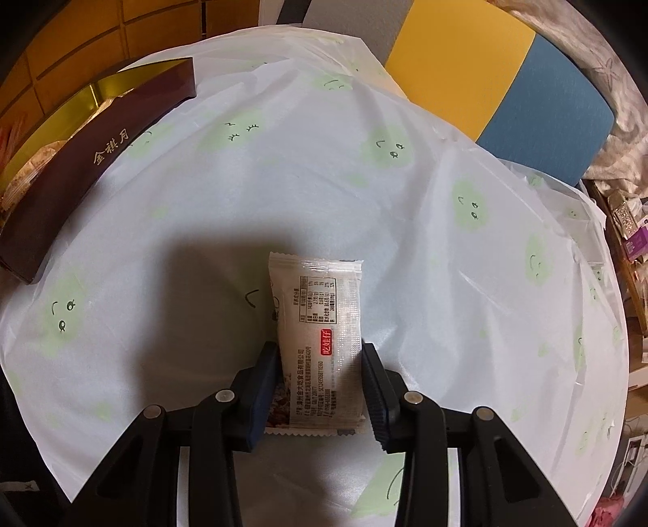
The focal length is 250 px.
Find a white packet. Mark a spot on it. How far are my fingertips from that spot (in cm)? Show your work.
Where the fingertips would meet: pixel (320, 351), depth ~ 12.9 cm
White packet: pixel (316, 293), depth ~ 11.6 cm
Ahead = object depth - fingertip depth = 11.6 - 12.9 = -1.3 cm
Right of the fingertips ~ -0.2 cm
Down from the fingertips ~ -3.2 cm
Straight-line distance = sqrt(ahead**2 + right**2 + down**2) = sqrt((-1.3)**2 + (-0.2)**2 + (-3.2)**2) = 3.5 cm
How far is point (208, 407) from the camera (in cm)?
7.0
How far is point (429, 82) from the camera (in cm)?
51.9
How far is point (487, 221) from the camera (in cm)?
18.3
